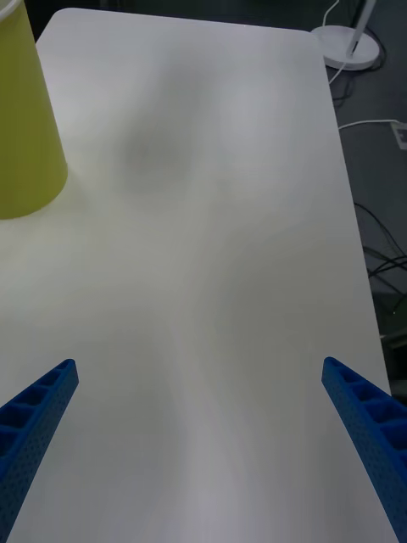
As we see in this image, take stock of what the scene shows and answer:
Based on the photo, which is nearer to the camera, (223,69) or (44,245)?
(44,245)

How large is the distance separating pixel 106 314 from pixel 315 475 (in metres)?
0.280

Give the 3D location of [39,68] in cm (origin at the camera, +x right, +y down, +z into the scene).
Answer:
(-18.0, -22.7, 36.5)

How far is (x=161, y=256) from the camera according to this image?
441mm

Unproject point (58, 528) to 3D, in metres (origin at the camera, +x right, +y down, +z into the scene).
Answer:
(-0.128, 0.227, 0.294)

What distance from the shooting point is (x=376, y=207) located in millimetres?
1527

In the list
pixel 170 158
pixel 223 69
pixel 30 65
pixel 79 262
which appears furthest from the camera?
pixel 223 69

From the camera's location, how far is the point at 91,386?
1.165 ft

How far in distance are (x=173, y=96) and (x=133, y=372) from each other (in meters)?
0.502

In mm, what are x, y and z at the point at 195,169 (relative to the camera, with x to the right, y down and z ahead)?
(-11, -164, 524)

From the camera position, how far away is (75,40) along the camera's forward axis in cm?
69.1

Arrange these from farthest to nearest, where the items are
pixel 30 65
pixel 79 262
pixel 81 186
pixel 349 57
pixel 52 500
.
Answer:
pixel 349 57 > pixel 81 186 > pixel 79 262 > pixel 30 65 > pixel 52 500

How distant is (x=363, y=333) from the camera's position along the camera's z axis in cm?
40.2

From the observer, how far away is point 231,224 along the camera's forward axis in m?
0.474

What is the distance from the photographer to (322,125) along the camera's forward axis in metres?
0.595

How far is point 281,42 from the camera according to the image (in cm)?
73.0

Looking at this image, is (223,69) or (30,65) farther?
(223,69)

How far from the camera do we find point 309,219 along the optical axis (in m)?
0.486

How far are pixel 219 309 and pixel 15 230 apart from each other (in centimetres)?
29.5

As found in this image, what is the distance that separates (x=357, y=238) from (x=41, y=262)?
43.2 centimetres

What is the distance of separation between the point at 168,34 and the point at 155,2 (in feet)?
7.470

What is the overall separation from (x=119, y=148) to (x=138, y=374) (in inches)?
14.28

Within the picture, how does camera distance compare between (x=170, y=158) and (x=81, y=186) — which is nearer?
(x=81, y=186)
